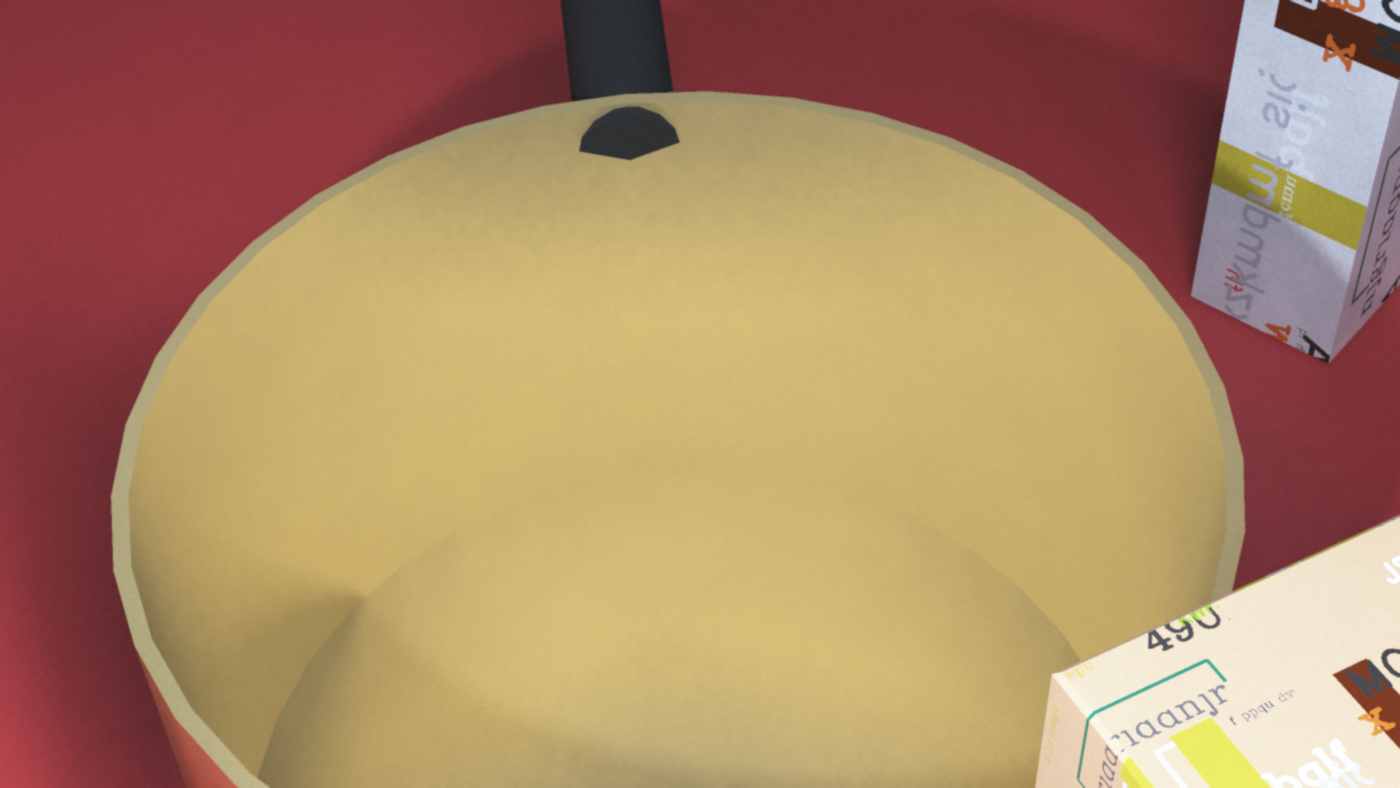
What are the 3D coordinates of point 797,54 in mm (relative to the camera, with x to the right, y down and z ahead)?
(29, -100, 673)

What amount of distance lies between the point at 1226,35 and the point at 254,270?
344 mm

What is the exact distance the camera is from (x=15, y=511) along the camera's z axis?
1.815 ft

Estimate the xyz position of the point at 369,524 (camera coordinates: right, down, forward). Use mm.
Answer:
(-75, 29, 516)

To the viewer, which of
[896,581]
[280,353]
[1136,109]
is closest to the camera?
[280,353]

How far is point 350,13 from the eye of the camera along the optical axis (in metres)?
0.69

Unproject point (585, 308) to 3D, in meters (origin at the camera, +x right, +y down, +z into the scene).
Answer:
(-0.026, -0.019, 0.512)

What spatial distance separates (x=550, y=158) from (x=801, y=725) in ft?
0.44

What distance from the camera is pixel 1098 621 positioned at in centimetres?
49.5

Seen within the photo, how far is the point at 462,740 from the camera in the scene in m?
0.50

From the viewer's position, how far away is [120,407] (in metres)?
0.58

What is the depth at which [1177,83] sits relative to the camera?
0.66 m

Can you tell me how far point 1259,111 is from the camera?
545mm

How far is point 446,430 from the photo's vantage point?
1.699ft

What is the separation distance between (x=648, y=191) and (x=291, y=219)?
0.08m

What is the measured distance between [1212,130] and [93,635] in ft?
1.10

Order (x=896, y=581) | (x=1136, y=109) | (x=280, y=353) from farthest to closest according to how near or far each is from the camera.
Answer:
(x=1136, y=109) → (x=896, y=581) → (x=280, y=353)

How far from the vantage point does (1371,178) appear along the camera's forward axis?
0.53 meters

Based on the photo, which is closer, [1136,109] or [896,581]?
[896,581]

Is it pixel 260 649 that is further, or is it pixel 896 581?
pixel 896 581

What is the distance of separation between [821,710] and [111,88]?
304mm

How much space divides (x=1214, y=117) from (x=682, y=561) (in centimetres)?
22.3
